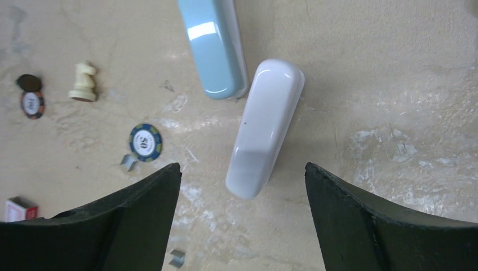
Q1. What's the approach distance from the fingertips to the small staple box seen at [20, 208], in inches?
A1. 2.5 inches

Q2. Sideways move to line up with the small staple box, please. Measure in inches.
A2. left: 11.1 inches

